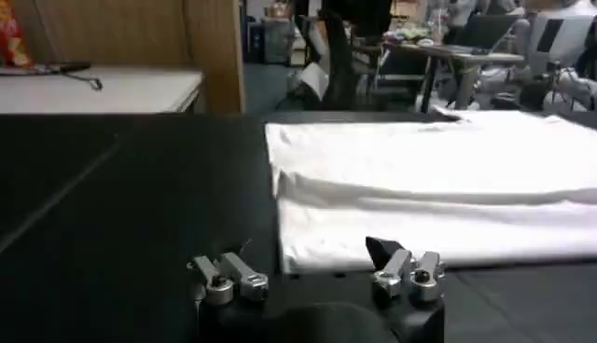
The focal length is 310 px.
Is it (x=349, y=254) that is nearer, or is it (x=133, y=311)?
(x=133, y=311)

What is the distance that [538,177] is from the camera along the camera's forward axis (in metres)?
0.388

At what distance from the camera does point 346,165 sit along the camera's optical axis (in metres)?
0.415

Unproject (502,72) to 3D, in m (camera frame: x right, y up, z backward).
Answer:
(1.368, 0.663, -2.031)

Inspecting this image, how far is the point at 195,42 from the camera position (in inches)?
48.82

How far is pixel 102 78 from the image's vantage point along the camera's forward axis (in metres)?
0.936

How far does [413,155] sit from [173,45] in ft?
4.007

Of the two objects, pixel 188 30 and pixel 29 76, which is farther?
pixel 188 30

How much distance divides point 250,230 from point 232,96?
0.870 meters

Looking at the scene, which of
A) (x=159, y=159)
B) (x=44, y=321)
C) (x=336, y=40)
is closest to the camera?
(x=44, y=321)

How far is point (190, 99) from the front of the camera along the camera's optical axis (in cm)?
87.4

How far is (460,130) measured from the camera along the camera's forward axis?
1.762 feet

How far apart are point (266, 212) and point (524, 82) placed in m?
2.139

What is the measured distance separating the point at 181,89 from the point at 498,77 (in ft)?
6.751

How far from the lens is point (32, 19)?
113.2cm

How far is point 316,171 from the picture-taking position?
39.4 centimetres

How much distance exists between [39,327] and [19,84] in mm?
908

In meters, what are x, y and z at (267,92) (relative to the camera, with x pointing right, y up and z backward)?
(-0.400, 1.084, -4.216)

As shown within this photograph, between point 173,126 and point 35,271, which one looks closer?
point 35,271

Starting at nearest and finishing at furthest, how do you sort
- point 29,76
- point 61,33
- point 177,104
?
point 177,104
point 29,76
point 61,33

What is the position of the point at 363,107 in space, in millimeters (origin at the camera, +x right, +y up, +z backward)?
(357, 344, -1647)

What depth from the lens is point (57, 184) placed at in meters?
0.356

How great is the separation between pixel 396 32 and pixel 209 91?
1.717 metres
